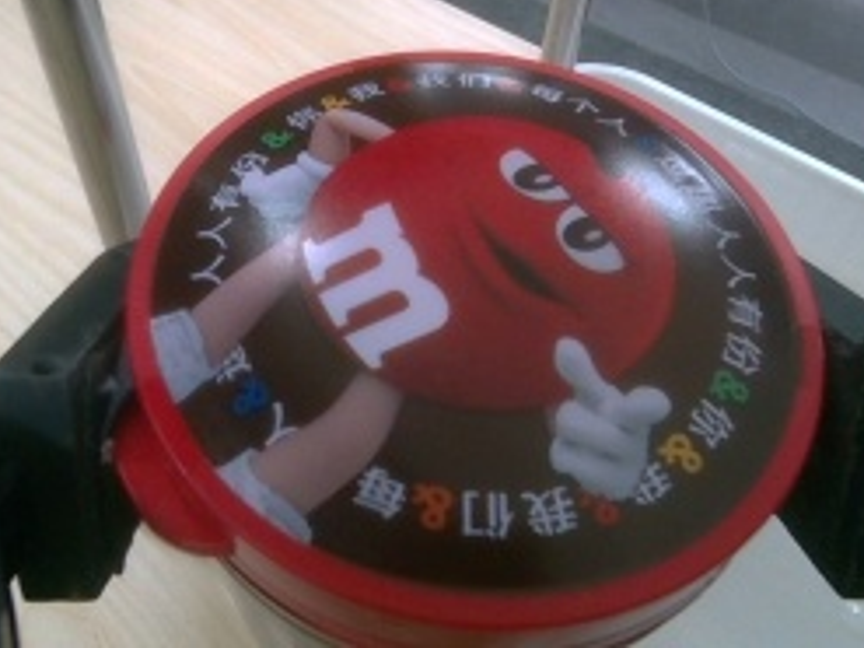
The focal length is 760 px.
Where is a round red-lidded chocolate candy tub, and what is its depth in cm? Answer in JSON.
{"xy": [477, 348], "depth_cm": 7.2}
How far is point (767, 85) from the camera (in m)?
1.488
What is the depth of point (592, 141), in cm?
8.8
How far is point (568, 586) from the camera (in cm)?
6.0
